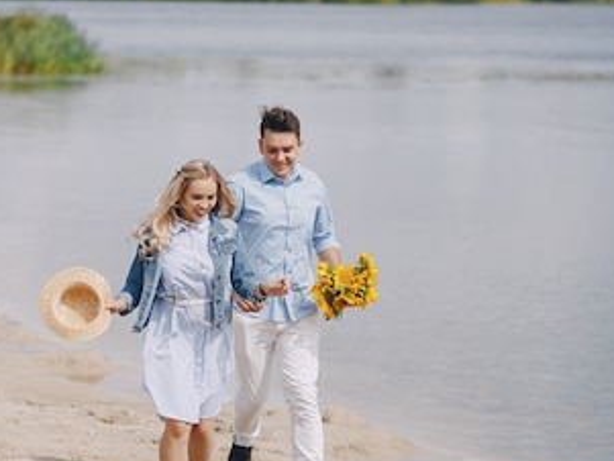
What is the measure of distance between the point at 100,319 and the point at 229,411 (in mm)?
3682

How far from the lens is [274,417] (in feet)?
37.7

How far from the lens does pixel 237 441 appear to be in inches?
348

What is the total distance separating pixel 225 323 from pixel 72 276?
2.33 feet

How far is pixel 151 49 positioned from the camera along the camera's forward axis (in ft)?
251

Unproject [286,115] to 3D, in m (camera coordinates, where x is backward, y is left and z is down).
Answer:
(-8.12, 0.09, -0.52)

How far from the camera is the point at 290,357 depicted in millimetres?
8317

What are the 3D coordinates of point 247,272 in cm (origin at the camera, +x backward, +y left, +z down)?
(-802, 26, 19)

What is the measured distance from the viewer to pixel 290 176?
825 centimetres

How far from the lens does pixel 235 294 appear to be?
8043 millimetres

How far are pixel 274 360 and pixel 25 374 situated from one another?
3.86 m

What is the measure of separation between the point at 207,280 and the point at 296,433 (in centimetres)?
103

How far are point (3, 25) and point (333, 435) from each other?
42.3 metres

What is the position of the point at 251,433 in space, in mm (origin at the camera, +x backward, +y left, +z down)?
(-8844, 272, 1003)

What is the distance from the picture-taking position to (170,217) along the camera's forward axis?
25.5ft

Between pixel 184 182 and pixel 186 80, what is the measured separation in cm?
4821

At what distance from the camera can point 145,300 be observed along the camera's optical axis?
7762 millimetres

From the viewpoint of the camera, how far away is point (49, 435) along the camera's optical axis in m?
9.75
